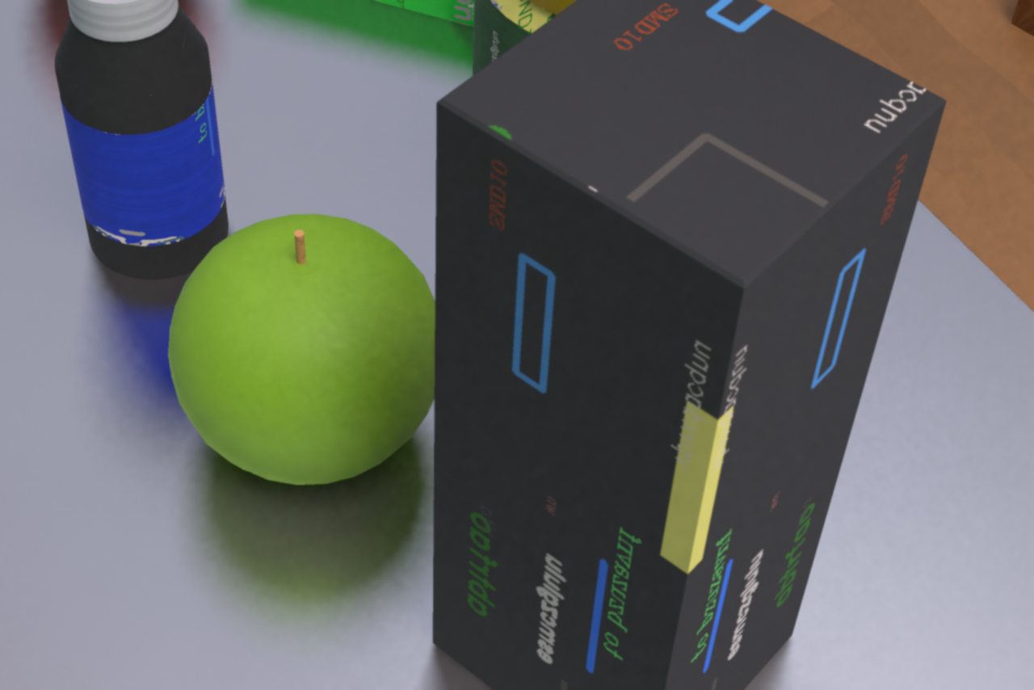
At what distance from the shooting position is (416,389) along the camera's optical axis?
1.552 ft

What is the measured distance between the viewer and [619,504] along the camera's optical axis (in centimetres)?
36.8

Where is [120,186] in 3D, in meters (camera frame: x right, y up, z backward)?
(-0.116, 0.046, -0.523)

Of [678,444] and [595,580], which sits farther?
[595,580]

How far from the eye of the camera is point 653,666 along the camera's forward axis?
39.8 cm

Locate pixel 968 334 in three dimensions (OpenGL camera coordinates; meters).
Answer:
(0.139, 0.003, -0.551)

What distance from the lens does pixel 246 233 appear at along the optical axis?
0.48m

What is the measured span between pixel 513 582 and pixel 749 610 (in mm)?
57

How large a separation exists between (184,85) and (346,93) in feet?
0.38

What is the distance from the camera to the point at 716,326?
1.023ft

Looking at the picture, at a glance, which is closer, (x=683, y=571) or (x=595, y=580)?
(x=683, y=571)

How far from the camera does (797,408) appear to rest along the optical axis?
365 mm

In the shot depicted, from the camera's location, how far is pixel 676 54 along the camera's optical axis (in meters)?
0.34

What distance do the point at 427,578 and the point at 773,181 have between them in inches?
7.98

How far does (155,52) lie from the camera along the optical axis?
0.50 m

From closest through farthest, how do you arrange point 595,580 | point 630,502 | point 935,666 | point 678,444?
point 678,444, point 630,502, point 595,580, point 935,666

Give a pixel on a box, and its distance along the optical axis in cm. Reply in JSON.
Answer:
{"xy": [655, 334], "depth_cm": 32.6}

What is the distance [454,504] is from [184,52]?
0.17 metres
